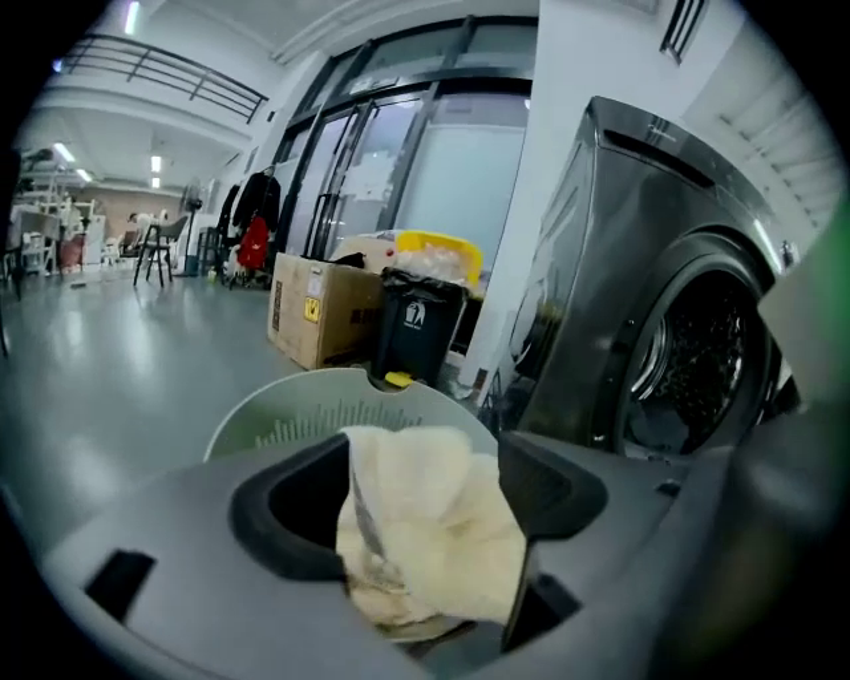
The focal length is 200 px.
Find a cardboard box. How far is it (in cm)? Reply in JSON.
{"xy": [326, 308], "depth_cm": 71.6}
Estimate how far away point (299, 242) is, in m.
1.968
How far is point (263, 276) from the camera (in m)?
2.004
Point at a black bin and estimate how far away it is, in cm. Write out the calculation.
Location: (423, 308)
Endpoints: (381, 322), (454, 332)
Apparent size = √((454 − 381)² + (332 − 322)²) = 74 px
True size ≈ 31.8 cm
Depth = focal length × true size ÷ apparent size = 200 × 31.8 ÷ 74 = 85.9 cm
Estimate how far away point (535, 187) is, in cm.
85.7
